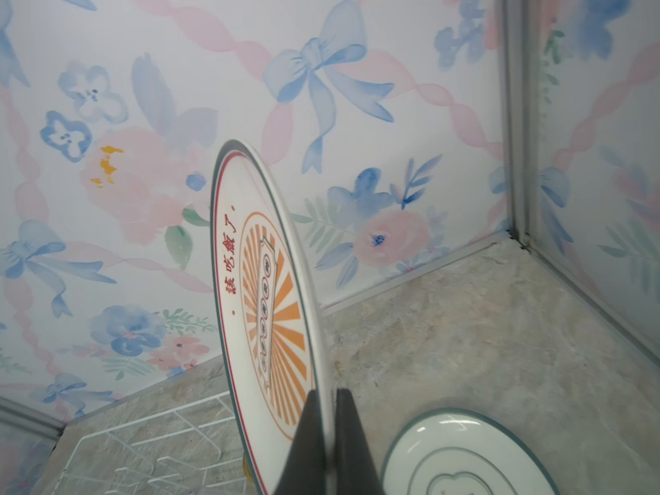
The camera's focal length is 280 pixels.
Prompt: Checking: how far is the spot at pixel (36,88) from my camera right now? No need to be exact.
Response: Somewhere near 35 cm.

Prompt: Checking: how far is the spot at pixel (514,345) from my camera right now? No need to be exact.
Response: Somewhere near 39 cm.

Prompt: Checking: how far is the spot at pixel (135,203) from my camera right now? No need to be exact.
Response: Somewhere near 44 cm.

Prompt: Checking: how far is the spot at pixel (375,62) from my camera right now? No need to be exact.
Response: Somewhere near 38 cm.

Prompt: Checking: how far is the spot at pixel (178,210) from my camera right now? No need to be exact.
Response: Somewhere near 46 cm.

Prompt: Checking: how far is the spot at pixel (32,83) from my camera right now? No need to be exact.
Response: Somewhere near 34 cm.

